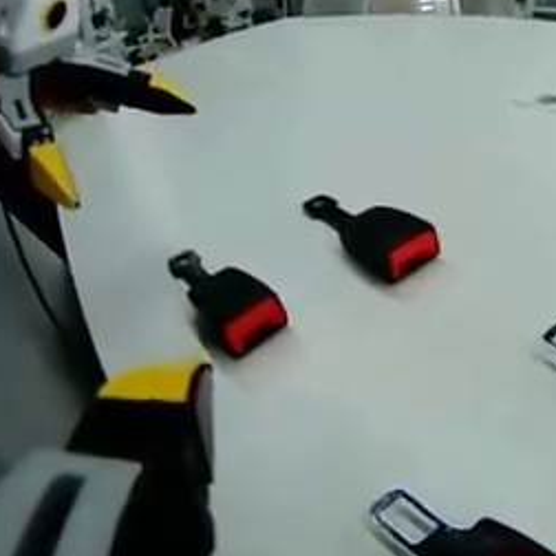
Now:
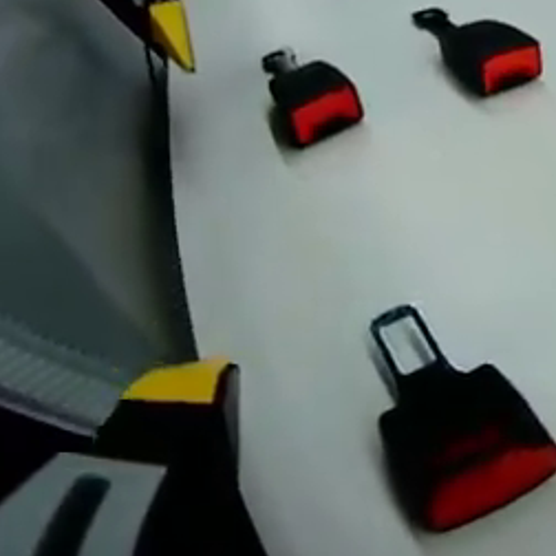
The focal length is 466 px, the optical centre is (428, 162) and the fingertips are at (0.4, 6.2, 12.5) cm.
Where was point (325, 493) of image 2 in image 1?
out of view
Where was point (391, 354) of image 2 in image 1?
[397, 531]
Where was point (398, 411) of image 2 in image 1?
out of view
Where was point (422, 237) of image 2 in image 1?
[381, 426]
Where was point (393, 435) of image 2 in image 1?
out of view
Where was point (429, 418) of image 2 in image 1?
out of view
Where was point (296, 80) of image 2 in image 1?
[214, 289]
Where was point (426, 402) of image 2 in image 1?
out of view
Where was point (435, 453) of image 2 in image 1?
out of view
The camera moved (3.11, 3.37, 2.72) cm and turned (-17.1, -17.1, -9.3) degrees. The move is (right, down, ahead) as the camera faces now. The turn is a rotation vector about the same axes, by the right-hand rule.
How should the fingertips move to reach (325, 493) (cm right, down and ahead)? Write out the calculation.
Match in image 1: out of view, so can't triangulate
Estimated depth ≈ 13.5 cm
Right of the camera ≈ -3.7 cm
Down from the camera ≈ 12.0 cm
Offset = (right, down, depth) - fingertips = (-3.7, 12.0, 13.5) - (0.4, 6.2, 12.5) = (-4.1, 5.8, 1.0) cm
If I closed now, would that point be between the fingertips? no
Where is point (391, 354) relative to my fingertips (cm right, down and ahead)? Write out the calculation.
Match in image 1: (397, 531)
Lens distortion: too large to triangulate
Estimated depth ≈ 16.9 cm
Right of the camera ≈ -1.4 cm
Down from the camera ≈ 7.4 cm
Offset = (right, down, depth) - fingertips = (-1.4, 7.4, 16.9) - (0.4, 6.2, 12.5) = (-1.8, 1.2, 4.4) cm
If I closed now, would that point be between the fingertips? no
